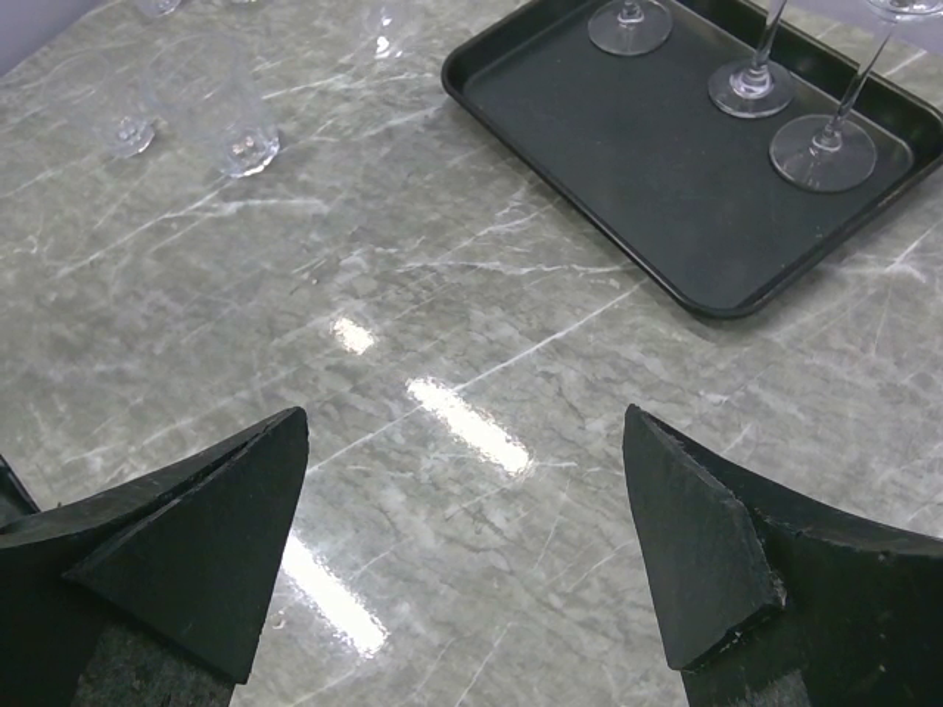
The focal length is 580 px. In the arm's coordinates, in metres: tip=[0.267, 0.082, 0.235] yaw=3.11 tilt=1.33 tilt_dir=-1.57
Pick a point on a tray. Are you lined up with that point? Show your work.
Tray: at (672, 176)
Going straight down, the gripper lands at: (536, 540)
Gap right in the image ≈ 0.116 m
Gap up in the image ≈ 0.267 m
Image right, in the arm's axes = (cos(yaw), sin(yaw)) = (cos(3.11), sin(3.11)) = (-1.000, 0.032)
Image up, in the arm's axes = (-sin(yaw), cos(yaw)) = (-0.032, -1.000)
Move = gap right × image right + gap up × image up = 0.116 × (-1.000, 0.032) + 0.267 × (-0.032, -1.000) = (-0.125, -0.263) m
Target = tip + move = (0.267, 0.082) + (-0.125, -0.263) = (0.142, -0.181) m
Length of the move = √((-0.125)² + (-0.263)²) = 0.291 m
Lined up (within 0.02 m)? 0.291 ≥ 0.02, so no
